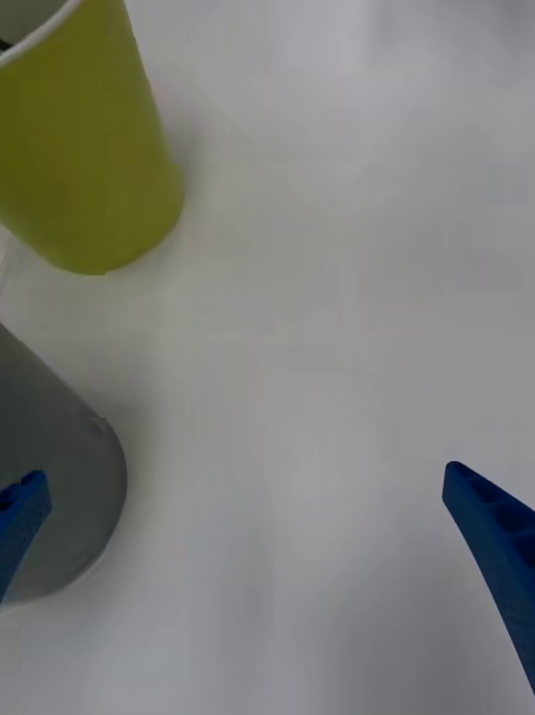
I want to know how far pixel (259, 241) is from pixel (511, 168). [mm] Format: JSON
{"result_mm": 229}
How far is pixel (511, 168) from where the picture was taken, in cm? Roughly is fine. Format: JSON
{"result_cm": 45}
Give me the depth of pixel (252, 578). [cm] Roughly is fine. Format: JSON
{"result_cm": 36}
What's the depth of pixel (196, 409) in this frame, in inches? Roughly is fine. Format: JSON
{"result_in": 16}
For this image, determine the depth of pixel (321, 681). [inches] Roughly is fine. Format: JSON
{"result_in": 13}
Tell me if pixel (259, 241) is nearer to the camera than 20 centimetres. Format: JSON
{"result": false}
